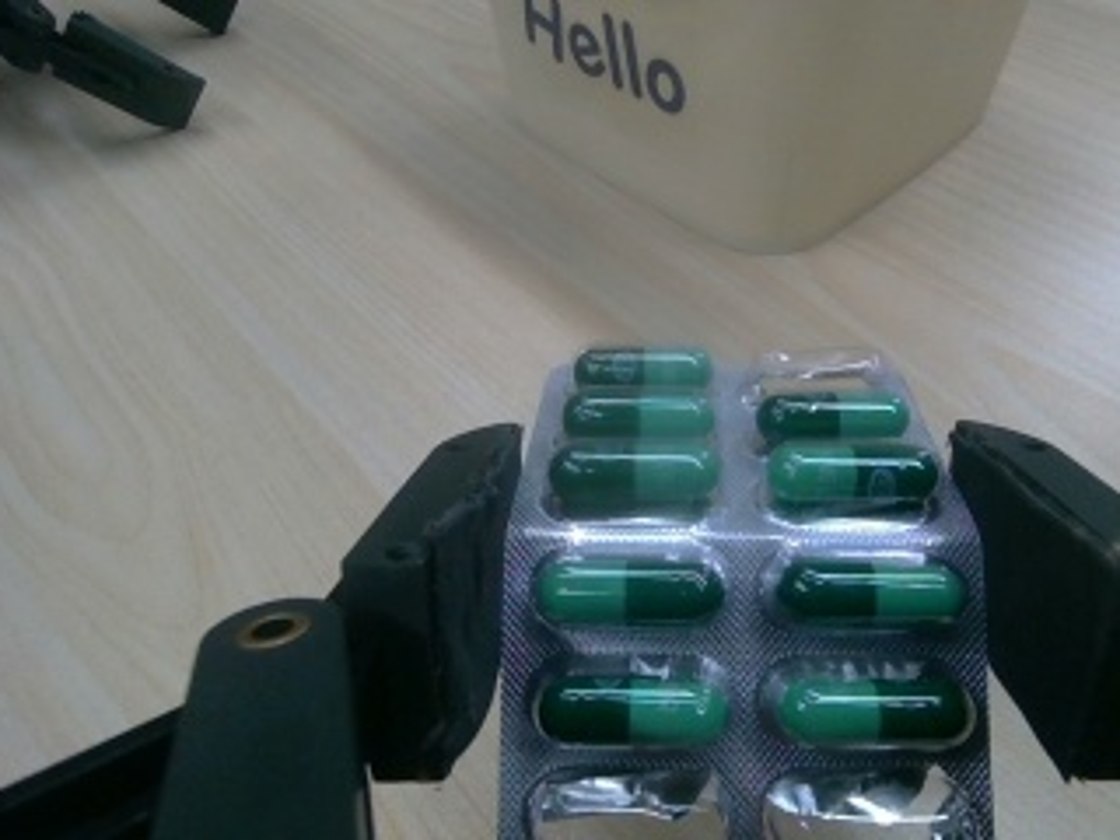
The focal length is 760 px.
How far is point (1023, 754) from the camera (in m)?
0.145
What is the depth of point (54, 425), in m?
0.197
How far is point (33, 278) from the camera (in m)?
0.233
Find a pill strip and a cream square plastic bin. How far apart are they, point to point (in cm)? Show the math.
Pill strip: pixel (736, 579), depth ≈ 7.7 cm
Cream square plastic bin: pixel (799, 106), depth ≈ 19.7 cm
Gap across the image ≈ 10.2 cm
Depth gap = 19.7 - 7.7 = 12.0 cm
Distance = √(gap across the image² + depth gap²) = √(10.2² + 12.0²) = 15.7 cm
